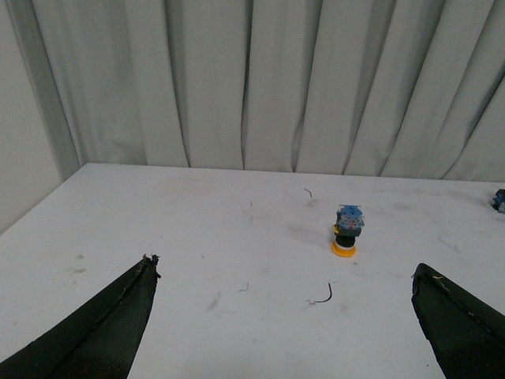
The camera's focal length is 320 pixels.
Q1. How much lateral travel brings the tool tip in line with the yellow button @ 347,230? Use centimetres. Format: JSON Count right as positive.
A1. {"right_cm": 12.9}

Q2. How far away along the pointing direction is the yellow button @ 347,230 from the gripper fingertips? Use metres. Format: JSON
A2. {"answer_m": 0.293}

